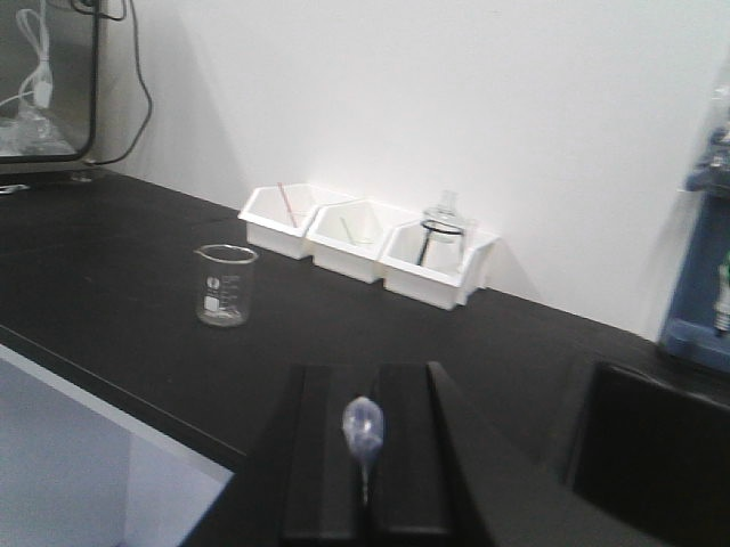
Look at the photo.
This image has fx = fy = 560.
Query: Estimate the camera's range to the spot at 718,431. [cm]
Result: Roughly 76.7 centimeters from the viewpoint.
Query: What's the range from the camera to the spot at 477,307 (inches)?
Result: I'd estimate 40.5 inches.
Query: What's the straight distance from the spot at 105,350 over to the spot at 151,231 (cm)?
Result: About 51.2 centimeters.
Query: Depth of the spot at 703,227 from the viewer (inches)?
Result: 37.4 inches from the camera.
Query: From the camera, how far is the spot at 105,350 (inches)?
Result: 25.7 inches.
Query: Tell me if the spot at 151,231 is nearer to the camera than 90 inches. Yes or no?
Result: Yes.
